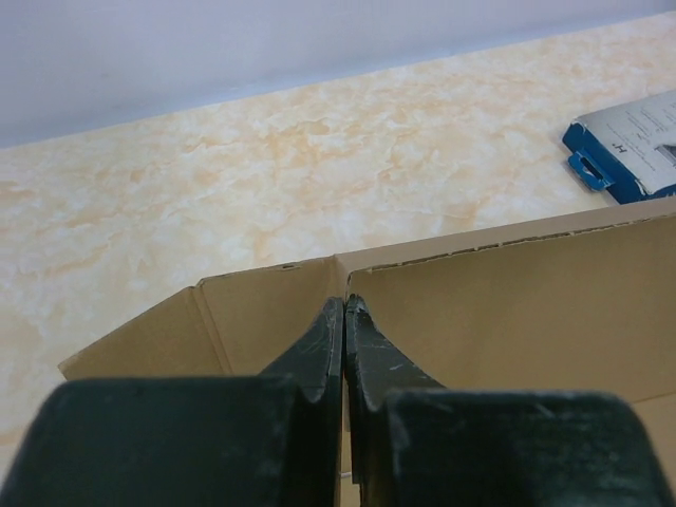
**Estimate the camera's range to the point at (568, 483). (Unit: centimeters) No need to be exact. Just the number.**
3

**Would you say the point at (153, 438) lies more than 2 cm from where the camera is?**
yes

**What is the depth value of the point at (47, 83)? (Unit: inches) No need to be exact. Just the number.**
17

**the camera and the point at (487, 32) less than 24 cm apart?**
no

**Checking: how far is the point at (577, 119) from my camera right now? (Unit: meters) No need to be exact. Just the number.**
0.44

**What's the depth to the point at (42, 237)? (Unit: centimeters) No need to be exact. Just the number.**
39

